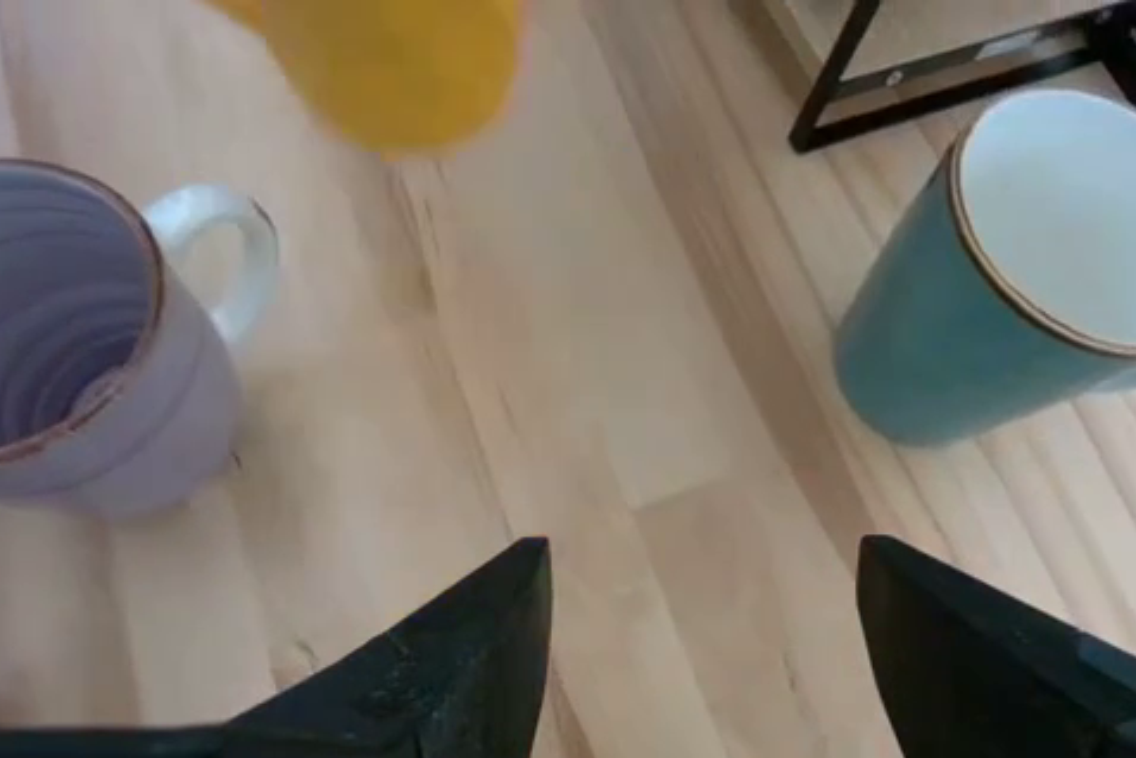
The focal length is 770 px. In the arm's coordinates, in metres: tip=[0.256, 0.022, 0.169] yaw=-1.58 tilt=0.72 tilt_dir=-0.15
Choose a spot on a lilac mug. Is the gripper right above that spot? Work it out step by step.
Lilac mug: at (62, 381)
Spot straight below the gripper: (605, 658)
Offset right in the image ≈ -0.194 m
Offset up in the image ≈ 0.087 m
Image right, in the arm's axes = (cos(yaw), sin(yaw)) = (cos(-1.58), sin(-1.58)) = (-0.009, -1.000)
Image up, in the arm's axes = (-sin(yaw), cos(yaw)) = (1.000, -0.009)
Move = offset right × image right + offset up × image up = -0.194 × (-0.009, -1.000) + 0.087 × (1.000, -0.009) = (0.089, 0.193) m
Target = tip + move = (0.256, 0.022) + (0.089, 0.193) = (0.345, 0.215) m
Distance to move = √(0.089² + 0.193²) = 0.213 m
Lined up (within 0.02 m)? 0.213 ≥ 0.02, so no
